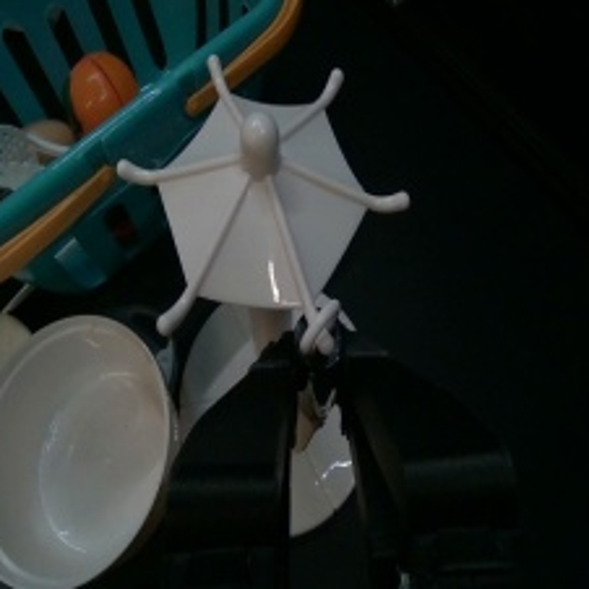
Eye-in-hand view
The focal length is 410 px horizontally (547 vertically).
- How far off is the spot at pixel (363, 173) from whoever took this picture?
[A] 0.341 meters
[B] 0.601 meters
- A
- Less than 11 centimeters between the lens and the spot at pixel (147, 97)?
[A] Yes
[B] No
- B
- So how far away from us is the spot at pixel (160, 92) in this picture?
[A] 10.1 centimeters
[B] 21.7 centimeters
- B
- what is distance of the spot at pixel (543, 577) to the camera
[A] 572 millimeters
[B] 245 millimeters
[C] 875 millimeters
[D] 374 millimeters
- B
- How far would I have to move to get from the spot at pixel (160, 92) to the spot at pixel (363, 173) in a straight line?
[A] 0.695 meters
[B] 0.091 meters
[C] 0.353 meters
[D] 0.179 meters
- D
